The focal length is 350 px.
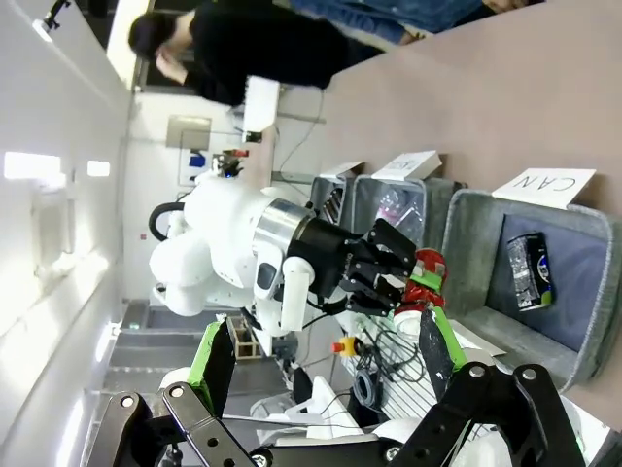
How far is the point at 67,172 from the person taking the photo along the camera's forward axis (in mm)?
2782

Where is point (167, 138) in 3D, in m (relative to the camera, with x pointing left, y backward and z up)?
(2.186, -4.959, 1.549)

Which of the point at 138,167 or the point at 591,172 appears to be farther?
the point at 138,167

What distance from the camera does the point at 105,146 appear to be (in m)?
3.925

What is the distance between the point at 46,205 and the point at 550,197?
3.161 meters

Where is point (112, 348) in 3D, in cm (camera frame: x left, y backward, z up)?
(265.1, -407.3, -143.7)

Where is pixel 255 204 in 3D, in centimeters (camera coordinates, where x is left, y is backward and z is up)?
(7.4, -46.4, 4.7)

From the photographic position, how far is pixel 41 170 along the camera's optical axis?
7.240ft

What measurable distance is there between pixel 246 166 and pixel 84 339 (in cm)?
260.3

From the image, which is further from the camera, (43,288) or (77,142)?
(77,142)

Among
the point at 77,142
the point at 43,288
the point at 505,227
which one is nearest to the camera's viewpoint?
the point at 505,227

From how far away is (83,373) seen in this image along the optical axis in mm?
2990

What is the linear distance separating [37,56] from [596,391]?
331.8 centimetres

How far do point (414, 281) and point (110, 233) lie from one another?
4960 millimetres

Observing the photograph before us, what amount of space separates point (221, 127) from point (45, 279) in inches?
141.34

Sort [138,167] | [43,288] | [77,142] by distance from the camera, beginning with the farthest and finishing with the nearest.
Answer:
[138,167]
[77,142]
[43,288]

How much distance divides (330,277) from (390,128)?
1.939ft

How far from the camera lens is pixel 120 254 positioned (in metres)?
5.055

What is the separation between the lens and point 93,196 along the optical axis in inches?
142.04

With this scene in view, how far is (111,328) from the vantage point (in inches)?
169.76

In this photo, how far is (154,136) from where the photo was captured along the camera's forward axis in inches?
192.69

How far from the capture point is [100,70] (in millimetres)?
3372

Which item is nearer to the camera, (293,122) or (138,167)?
(293,122)
